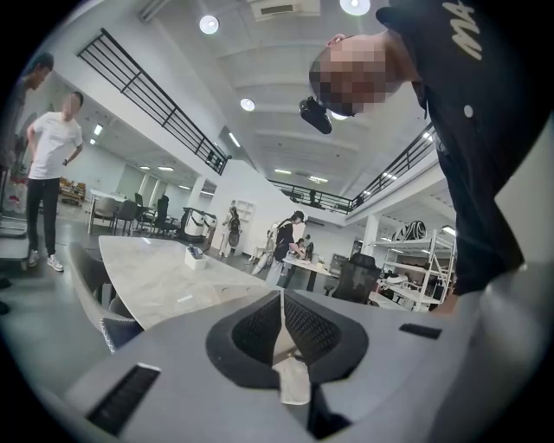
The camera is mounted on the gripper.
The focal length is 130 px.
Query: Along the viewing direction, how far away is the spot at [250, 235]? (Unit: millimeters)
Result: 4431 millimeters.
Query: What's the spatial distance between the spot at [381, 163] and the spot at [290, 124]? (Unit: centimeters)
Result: 470.1 centimeters.
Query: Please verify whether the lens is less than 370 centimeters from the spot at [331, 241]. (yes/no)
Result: No.
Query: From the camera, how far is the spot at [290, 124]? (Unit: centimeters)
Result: 502.6 centimeters.
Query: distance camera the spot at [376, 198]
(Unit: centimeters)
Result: 281.5 centimeters.
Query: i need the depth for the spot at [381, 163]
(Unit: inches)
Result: 198.3 inches.
